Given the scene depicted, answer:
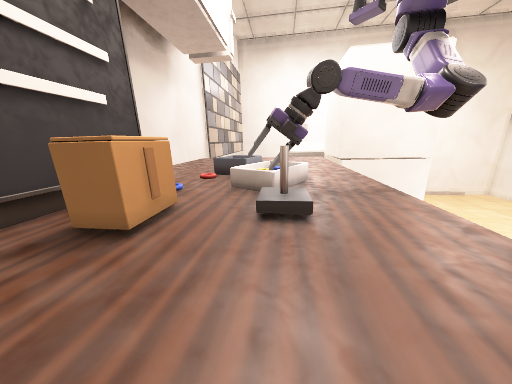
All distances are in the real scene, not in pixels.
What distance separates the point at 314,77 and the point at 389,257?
1.376 feet

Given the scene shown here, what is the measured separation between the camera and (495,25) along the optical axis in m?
2.802

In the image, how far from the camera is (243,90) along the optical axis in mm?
3488

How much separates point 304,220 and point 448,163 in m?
4.493

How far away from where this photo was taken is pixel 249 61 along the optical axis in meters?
3.353

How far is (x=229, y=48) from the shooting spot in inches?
52.83

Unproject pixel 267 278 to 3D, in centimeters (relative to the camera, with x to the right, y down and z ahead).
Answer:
(1.2, 8.7, 19.3)

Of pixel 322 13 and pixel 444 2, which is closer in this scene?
pixel 444 2

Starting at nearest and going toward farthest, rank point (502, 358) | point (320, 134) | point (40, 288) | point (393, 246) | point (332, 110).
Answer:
point (502, 358) → point (40, 288) → point (393, 246) → point (332, 110) → point (320, 134)

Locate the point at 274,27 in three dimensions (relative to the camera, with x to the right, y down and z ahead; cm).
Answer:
(28.2, -251.2, 292.2)

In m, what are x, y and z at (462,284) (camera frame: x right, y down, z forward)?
(0.193, 0.086, 0.179)

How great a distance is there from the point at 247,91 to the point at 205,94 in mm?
1841

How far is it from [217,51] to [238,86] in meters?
2.089

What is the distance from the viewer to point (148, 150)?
322 millimetres

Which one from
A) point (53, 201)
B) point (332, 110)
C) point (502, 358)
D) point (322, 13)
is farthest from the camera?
point (322, 13)

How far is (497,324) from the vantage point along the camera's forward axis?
0.140 metres

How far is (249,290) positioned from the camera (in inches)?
7.03

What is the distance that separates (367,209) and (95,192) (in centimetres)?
46.1

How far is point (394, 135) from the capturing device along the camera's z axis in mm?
1614

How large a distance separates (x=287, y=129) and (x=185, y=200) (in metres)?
0.316

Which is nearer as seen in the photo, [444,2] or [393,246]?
[393,246]

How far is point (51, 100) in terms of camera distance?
39.3cm
